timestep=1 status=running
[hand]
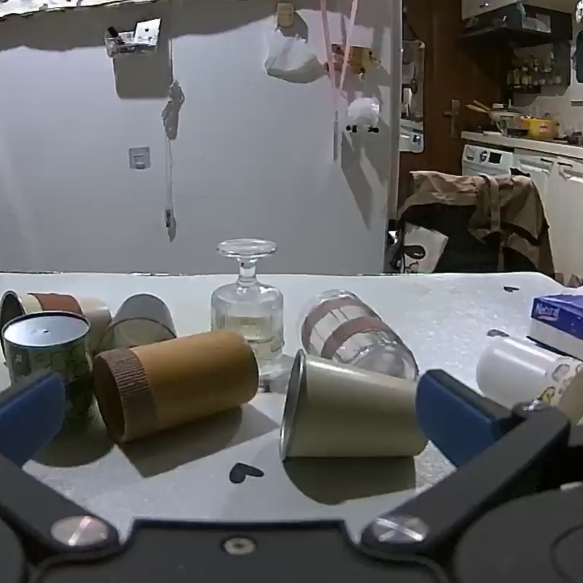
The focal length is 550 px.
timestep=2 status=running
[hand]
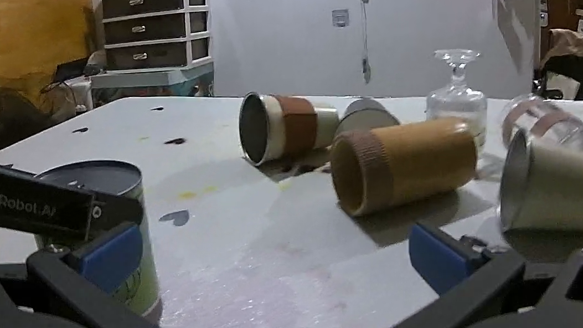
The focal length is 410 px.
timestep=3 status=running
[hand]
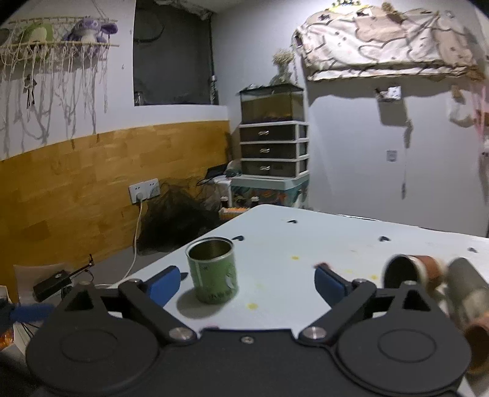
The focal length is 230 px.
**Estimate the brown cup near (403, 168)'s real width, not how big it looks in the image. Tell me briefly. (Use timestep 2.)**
Probably around 6.7 centimeters.

